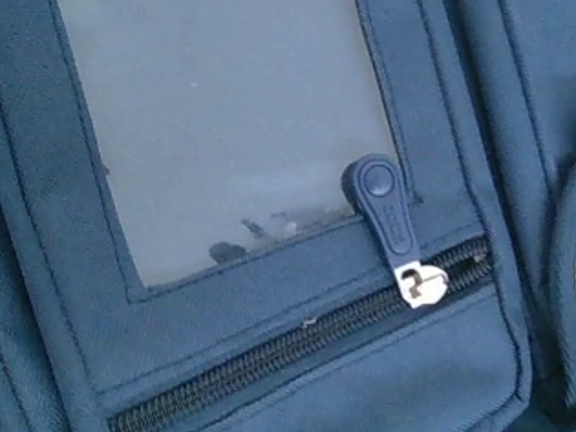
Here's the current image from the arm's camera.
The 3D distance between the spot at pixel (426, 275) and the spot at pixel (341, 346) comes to 1 in.
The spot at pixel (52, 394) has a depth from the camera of 6 in.
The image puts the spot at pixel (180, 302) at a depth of 6 in.
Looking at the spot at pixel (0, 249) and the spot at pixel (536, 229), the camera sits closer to the spot at pixel (0, 249).
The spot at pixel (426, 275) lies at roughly 7 in from the camera.
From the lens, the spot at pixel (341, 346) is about 7 in away.
